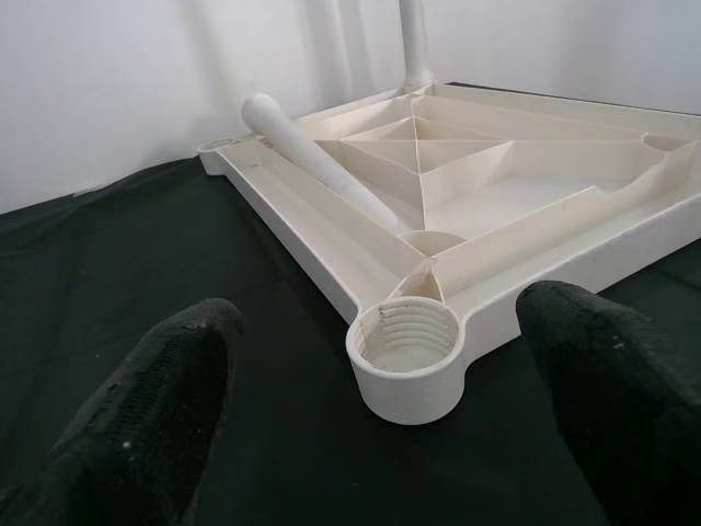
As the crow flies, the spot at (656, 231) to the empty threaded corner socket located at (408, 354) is 16.6 cm.
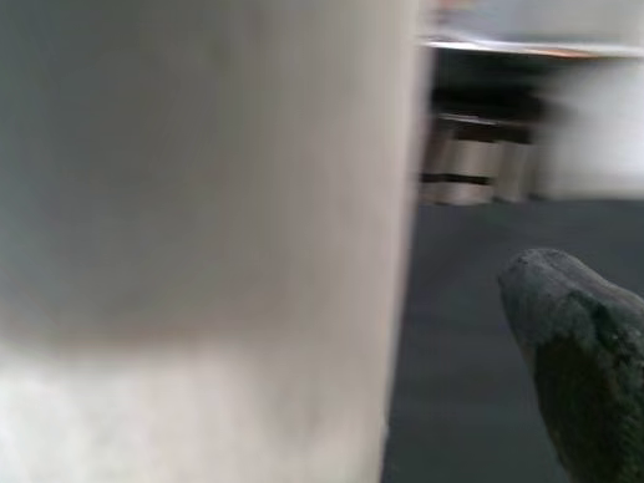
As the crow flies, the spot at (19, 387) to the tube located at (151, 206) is 2.7 cm.
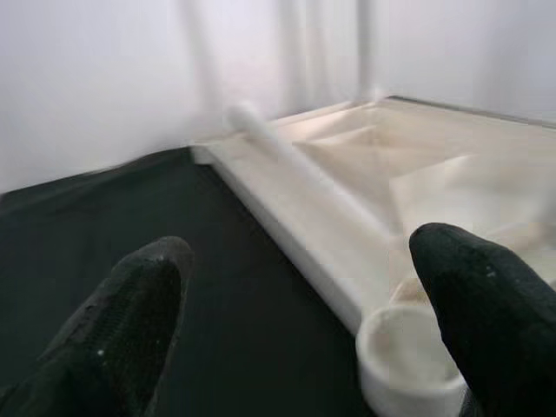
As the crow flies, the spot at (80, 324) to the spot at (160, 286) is 1.7 cm.
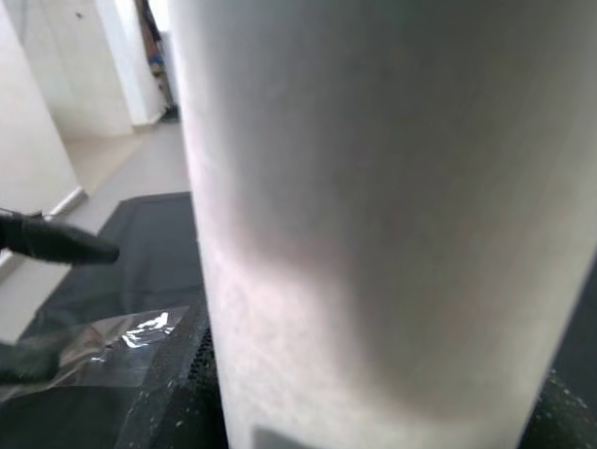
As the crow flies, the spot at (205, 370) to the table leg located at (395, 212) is 4.3 cm.
